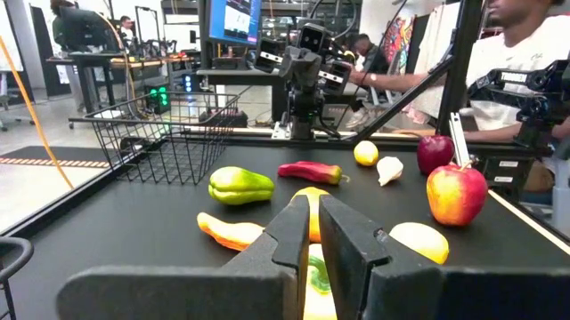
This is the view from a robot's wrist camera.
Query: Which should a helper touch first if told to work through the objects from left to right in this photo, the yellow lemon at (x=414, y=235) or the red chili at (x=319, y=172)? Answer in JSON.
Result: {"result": "the red chili"}
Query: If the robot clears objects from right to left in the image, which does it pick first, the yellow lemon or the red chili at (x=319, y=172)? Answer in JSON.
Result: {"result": "the yellow lemon"}
